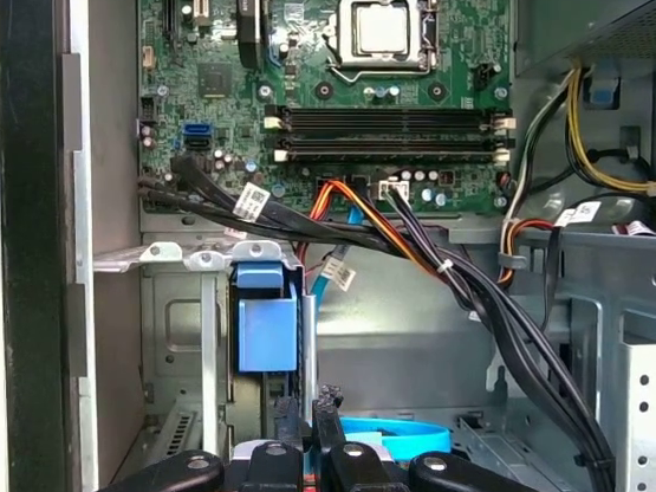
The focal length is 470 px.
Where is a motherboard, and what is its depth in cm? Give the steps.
Location: (303, 65)
Endpoints: (140, 79), (508, 79)
Size in pixels = 508 − 140 = 368 px
Physical size ≈ 24.5 cm
Depth = focal length × physical size ÷ size in pixels = 470 × 24.5 ÷ 368 = 31.3 cm
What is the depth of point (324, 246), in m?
0.274
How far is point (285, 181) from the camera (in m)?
0.307
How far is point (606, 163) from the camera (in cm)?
32.4
